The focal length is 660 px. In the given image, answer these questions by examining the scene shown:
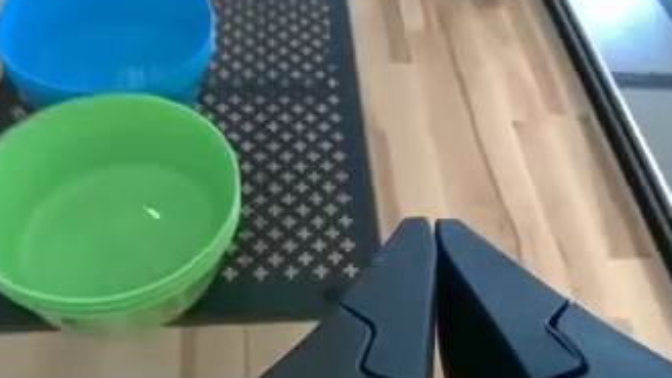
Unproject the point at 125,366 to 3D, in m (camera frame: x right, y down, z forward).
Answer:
(-0.143, 0.121, 0.477)

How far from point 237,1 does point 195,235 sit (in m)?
0.22

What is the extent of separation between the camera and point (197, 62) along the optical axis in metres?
0.38

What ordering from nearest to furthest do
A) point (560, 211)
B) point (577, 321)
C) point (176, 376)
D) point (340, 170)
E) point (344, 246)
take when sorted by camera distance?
point (577, 321)
point (344, 246)
point (340, 170)
point (176, 376)
point (560, 211)

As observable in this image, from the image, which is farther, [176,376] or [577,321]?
[176,376]

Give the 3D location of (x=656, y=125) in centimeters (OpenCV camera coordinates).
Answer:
(95.9, -18.8, 191.8)

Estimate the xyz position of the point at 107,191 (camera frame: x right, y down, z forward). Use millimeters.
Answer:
(-118, 0, 357)

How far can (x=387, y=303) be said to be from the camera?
0.250 feet

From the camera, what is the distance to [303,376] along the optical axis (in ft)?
0.20

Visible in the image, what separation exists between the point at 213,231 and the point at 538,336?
28.2 centimetres

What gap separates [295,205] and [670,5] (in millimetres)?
2413

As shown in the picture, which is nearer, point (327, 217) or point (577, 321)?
point (577, 321)

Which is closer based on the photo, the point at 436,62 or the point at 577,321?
the point at 577,321

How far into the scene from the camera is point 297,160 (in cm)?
40.7

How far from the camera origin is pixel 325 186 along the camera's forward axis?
39.6 cm

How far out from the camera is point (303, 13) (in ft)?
1.62

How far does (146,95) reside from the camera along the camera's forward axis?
0.36m

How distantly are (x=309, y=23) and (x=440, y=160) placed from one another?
0.656 ft

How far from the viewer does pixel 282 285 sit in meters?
0.35

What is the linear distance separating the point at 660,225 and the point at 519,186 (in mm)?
129

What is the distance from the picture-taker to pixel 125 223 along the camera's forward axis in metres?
0.35

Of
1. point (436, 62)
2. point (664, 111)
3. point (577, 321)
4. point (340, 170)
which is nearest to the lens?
point (577, 321)

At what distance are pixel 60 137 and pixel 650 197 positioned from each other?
500mm
